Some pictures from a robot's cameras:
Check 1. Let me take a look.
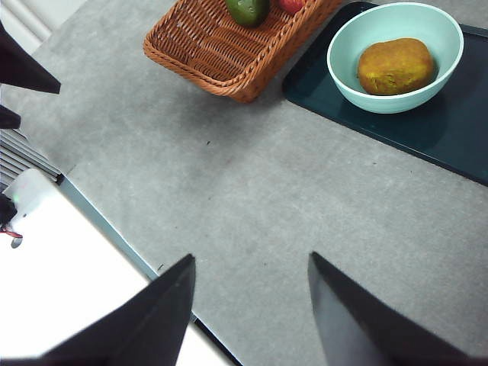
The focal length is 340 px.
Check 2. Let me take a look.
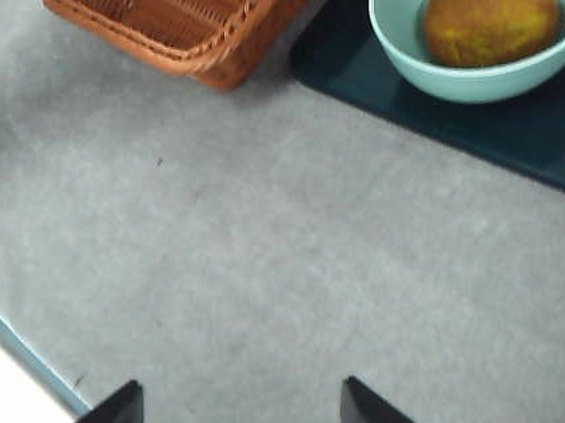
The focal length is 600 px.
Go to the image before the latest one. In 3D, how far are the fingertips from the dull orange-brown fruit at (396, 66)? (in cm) 28.4 cm
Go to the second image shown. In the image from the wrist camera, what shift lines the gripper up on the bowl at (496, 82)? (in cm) Right: 12.9 cm, up: 4.3 cm
